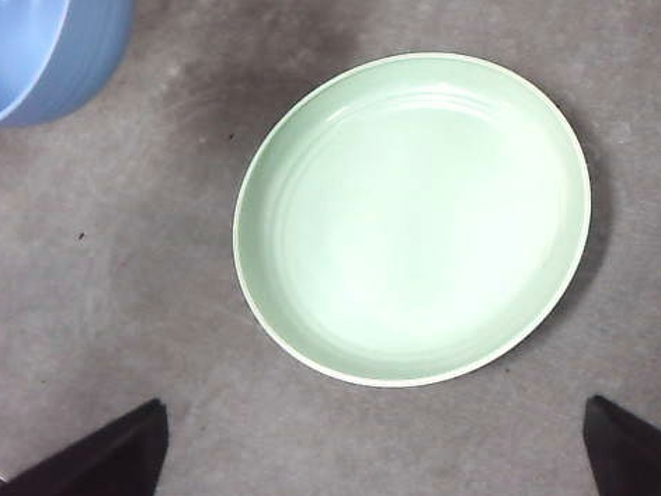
which is nearer, the point at (197, 243) or the point at (559, 260)

The point at (559, 260)

which is nearer, the point at (62, 408) or the point at (341, 366)

The point at (341, 366)

which is nearer, the point at (329, 477) or the point at (334, 49)

The point at (329, 477)

How far off is the point at (559, 260) from the point at (341, 366)? Round it. Say it as you would aloud.

Thirteen centimetres

Let me check the distance from the point at (329, 477) to the point at (62, 408). Round it. Say it as you would aloud.

Eighteen centimetres

depth of the point at (306, 127)
Round it. Say it as you would aloud.

Forty centimetres

Straight-line distance, the point at (306, 127) to the point at (197, 243)? Round it. Say it as you would aloud.

Ten centimetres

